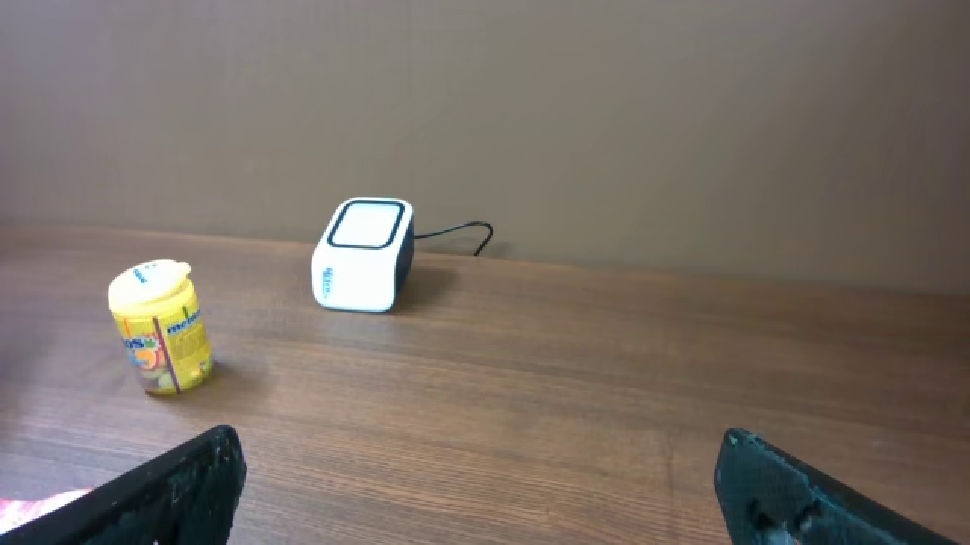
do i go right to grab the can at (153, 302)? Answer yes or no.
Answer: No
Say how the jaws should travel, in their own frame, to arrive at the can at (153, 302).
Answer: Left: 24.4 centimetres, then down: 10.1 centimetres, then forward: 24.6 centimetres
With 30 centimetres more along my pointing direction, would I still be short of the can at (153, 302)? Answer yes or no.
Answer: No
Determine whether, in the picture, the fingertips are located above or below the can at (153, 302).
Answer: Below
